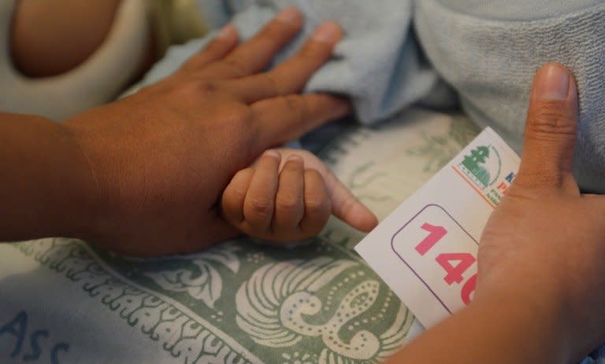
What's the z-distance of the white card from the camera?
~15.1 inches

